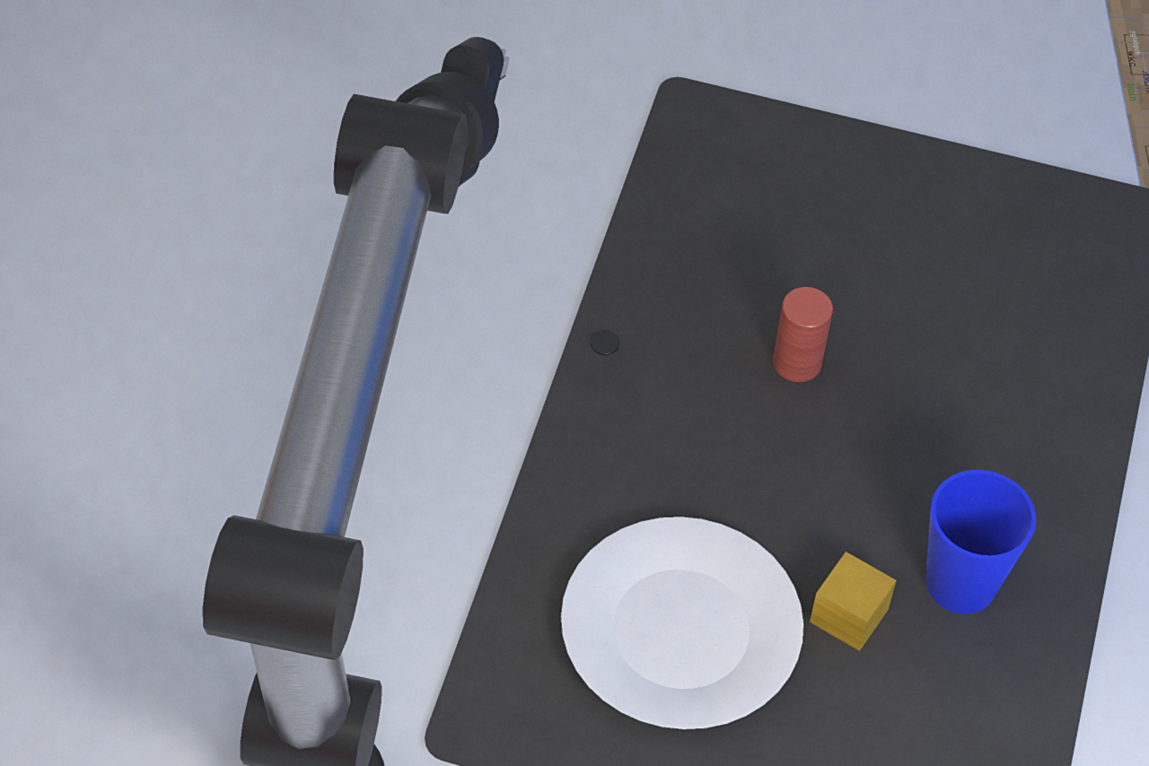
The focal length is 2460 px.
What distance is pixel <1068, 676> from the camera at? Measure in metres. 1.76
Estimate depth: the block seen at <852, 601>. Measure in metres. 1.74
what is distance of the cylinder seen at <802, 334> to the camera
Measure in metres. 1.84
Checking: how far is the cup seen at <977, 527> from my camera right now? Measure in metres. 1.78
